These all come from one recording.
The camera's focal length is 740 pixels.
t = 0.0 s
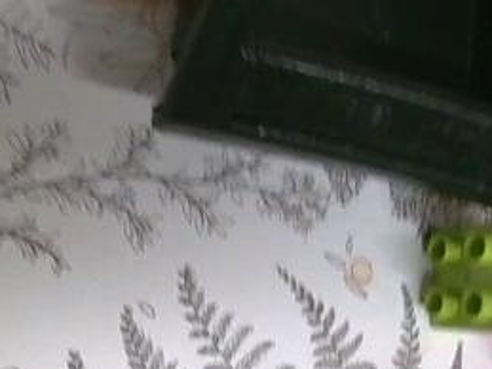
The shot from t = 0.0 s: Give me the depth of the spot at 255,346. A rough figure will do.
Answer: 205 millimetres
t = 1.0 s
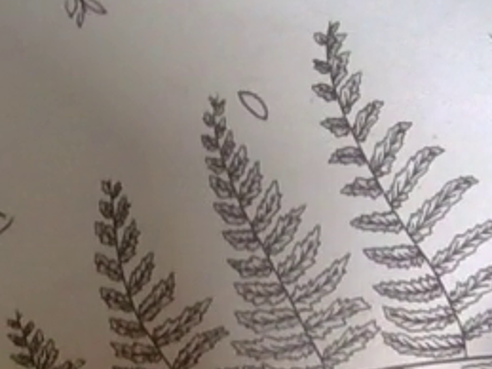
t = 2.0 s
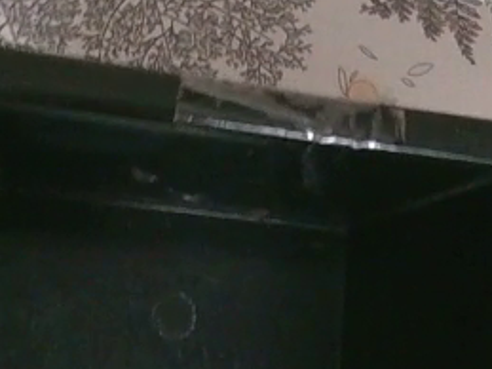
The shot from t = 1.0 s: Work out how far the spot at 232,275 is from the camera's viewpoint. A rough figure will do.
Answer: 103 millimetres
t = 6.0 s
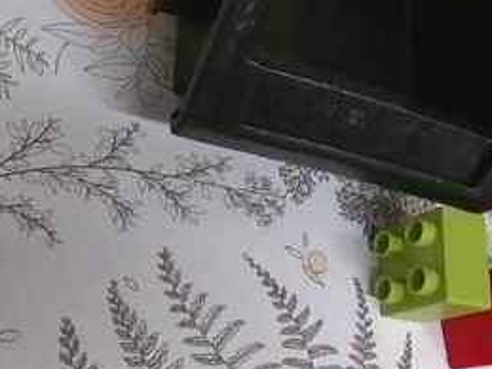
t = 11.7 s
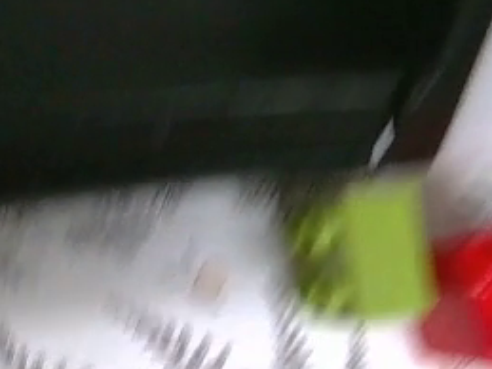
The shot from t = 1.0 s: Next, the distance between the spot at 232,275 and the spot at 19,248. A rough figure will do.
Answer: 30 millimetres
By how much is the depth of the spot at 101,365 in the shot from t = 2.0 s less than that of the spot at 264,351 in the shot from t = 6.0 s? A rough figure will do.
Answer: 38 millimetres
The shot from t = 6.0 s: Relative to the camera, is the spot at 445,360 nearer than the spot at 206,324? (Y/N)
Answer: N
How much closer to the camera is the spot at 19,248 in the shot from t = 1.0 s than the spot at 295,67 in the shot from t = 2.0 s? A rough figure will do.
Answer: 135 millimetres
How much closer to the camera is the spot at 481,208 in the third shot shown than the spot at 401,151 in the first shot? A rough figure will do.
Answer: 37 millimetres
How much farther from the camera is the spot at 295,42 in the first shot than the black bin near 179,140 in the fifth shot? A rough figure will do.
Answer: 56 millimetres
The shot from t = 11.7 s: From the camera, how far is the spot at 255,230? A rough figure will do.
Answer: 202 millimetres
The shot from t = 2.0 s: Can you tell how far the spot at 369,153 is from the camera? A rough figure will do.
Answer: 145 millimetres
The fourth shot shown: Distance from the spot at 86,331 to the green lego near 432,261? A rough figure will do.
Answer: 112 millimetres
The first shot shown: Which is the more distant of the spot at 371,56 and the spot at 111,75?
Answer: The spot at 371,56
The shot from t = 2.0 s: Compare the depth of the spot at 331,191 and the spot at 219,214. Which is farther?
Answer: The spot at 219,214
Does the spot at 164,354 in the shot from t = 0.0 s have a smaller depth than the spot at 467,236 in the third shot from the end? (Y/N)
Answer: N
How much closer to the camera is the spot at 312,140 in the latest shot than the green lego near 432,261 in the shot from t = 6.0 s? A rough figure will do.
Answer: 68 millimetres
